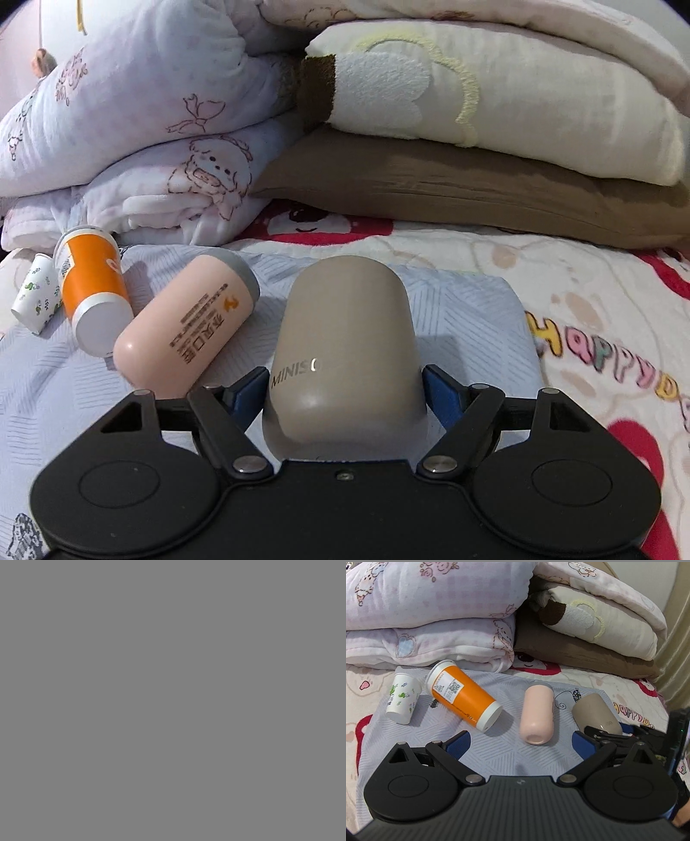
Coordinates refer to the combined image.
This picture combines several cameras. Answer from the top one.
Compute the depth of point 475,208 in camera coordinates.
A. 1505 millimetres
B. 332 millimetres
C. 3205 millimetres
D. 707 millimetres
B
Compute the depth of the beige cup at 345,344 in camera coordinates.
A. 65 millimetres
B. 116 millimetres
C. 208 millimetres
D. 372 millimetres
B
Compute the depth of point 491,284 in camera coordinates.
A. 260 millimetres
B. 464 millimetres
A
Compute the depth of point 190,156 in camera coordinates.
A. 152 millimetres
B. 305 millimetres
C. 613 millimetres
B
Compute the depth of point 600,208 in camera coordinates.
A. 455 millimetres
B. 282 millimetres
B
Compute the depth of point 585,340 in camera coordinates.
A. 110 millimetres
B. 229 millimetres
B
